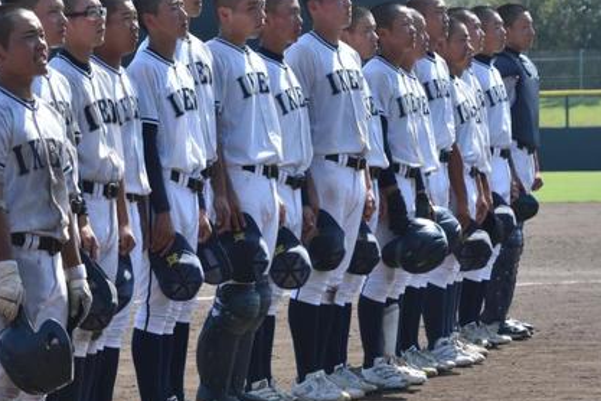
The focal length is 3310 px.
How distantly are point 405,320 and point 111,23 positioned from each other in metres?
5.35

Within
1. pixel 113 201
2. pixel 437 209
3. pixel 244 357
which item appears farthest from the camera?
pixel 437 209

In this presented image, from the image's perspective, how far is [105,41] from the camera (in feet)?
47.8

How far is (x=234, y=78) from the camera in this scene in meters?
16.0

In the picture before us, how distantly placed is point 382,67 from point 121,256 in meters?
4.88

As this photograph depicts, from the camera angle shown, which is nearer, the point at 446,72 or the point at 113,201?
the point at 113,201

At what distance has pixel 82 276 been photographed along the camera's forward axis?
11668 mm

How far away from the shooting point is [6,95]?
11421 mm

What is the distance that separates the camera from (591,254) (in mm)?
32633

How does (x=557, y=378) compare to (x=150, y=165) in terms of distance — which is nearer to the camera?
(x=150, y=165)

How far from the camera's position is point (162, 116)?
15.0 m

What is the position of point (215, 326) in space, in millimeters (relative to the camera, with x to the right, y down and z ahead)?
(-402, 596, 15612)

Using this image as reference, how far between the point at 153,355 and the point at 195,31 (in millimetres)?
49625

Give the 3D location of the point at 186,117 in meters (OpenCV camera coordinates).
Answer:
(-0.52, -0.38, 15.01)

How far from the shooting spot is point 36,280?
11335 mm

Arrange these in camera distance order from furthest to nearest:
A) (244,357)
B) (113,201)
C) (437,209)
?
(437,209), (244,357), (113,201)

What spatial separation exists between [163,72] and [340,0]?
92.7 inches

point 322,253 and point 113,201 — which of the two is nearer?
point 113,201

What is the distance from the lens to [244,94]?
1598 centimetres

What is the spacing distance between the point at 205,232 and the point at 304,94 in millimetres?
2170

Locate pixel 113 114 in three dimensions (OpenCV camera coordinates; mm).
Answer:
(-795, -364, 14020)

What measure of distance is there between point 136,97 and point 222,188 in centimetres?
125

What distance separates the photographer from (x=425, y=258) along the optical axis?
17.9 metres
